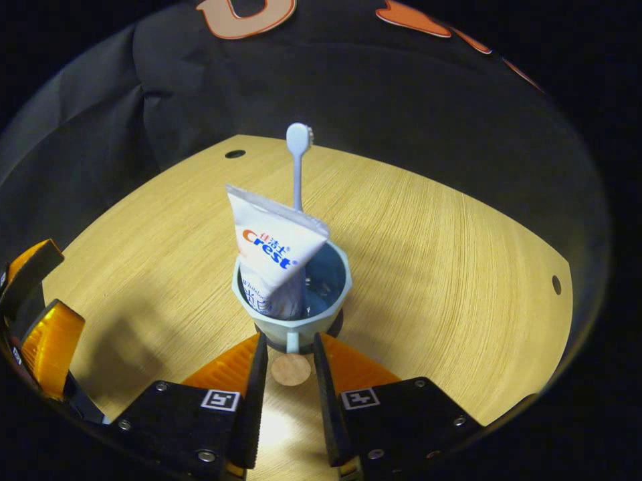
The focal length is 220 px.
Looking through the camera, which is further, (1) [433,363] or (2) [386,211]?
(2) [386,211]

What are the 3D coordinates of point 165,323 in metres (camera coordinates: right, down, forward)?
(-0.179, 0.108, 0.194)

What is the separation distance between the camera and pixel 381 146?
0.436 m

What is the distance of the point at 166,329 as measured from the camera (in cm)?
18.9

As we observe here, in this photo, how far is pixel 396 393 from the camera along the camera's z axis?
6.3cm

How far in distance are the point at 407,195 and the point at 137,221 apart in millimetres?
510

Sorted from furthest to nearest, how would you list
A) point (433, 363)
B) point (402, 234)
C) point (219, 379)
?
1. point (402, 234)
2. point (433, 363)
3. point (219, 379)

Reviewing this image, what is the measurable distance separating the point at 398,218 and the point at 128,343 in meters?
0.427

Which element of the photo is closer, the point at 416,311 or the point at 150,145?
the point at 416,311

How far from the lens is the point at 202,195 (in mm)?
365

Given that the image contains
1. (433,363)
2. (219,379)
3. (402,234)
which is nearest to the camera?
(219,379)

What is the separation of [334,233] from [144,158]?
0.872 meters

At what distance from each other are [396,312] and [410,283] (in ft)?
0.149

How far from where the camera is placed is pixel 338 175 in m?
0.402

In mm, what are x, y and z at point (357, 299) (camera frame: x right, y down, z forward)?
(42, 71, 230)

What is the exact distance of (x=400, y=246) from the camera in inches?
11.07

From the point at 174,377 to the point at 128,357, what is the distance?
0.257 feet

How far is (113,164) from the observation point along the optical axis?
570 mm

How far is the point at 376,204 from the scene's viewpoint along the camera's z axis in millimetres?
343

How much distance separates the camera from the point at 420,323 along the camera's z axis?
20.6 centimetres

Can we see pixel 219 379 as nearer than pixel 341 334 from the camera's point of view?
Yes

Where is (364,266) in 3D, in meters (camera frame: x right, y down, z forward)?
(0.053, 0.034, 0.259)

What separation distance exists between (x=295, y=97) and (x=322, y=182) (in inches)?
10.76
